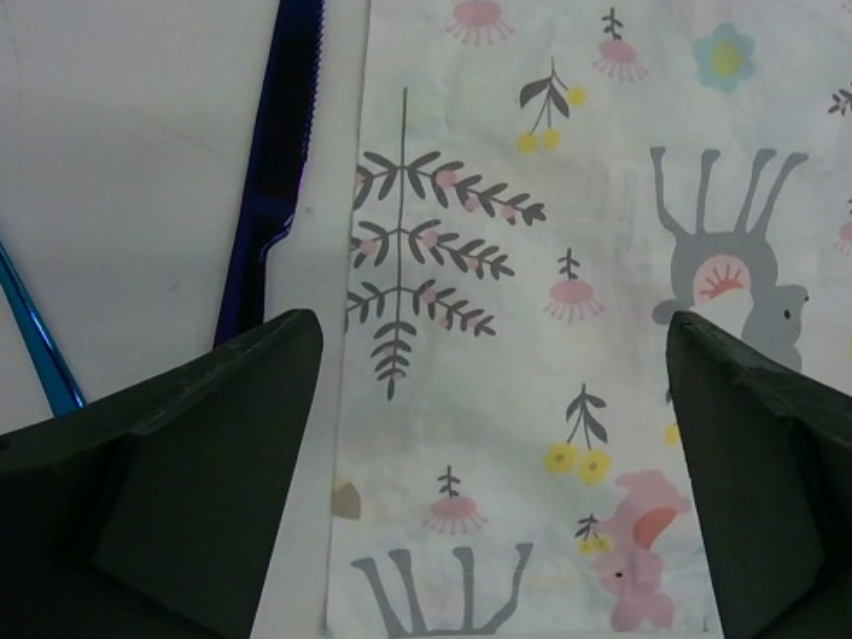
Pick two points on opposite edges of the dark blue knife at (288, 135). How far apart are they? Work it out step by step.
True size ≈ 2.0 cm
Endpoints: (255, 129), (310, 139)
Size in pixels = sqrt((310 - 255)^2 + (139 - 129)^2) = 56 px
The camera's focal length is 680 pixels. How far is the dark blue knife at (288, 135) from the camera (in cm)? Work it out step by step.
Distance from the camera = focal length * true size / size in pixels = 680 * 2.0 / 56 = 24.3 cm
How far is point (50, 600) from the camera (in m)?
0.07
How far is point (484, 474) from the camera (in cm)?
27.0
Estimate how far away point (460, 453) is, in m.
0.27
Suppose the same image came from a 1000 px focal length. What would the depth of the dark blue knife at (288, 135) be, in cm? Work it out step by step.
Distance from the camera = focal length * true size / size in pixels = 1000 * 2.0 / 56 = 35.7 cm
